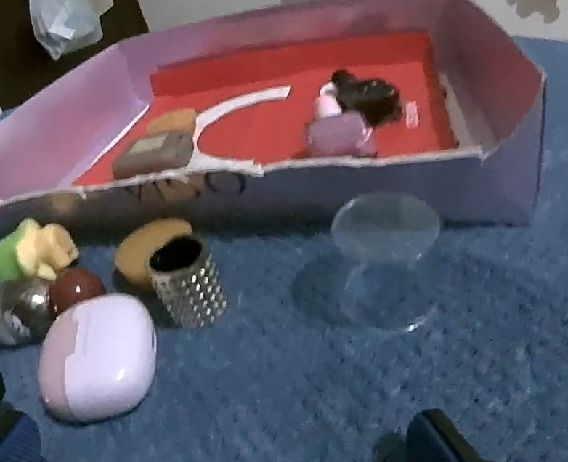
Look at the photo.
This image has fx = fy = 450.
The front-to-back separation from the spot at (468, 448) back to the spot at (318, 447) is 3.6 centimetres.
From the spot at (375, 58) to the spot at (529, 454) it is 31.8 centimetres.
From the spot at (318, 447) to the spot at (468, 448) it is 5.1 centimetres.
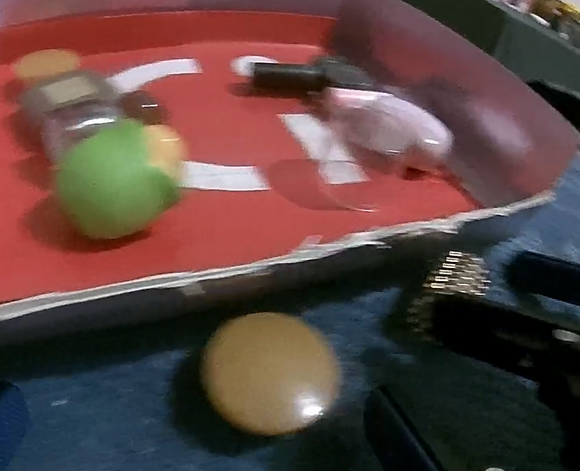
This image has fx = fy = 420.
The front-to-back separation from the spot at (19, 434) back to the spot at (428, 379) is 5.8 centimetres.
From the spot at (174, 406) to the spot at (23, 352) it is 5.1 centimetres.
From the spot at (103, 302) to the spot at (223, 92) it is 18.6 centimetres.
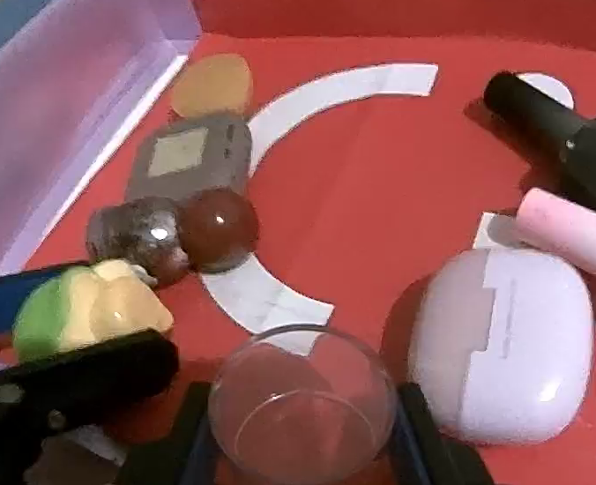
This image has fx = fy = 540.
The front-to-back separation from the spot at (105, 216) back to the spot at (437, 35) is 4.5 centimetres.
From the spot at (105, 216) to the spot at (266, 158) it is 6.9 centimetres.
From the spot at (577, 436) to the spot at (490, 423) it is 3.1 centimetres.
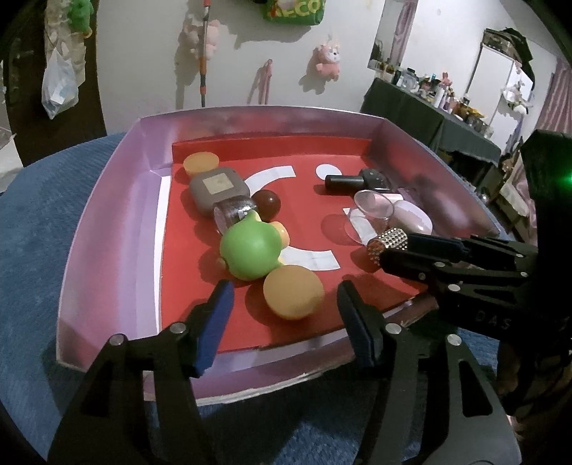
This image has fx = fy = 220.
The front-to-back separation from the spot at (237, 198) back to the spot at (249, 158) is 7.8 centimetres.
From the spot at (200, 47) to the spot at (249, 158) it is 107.8 centimetres.
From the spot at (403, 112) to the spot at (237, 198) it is 138.4 centimetres.
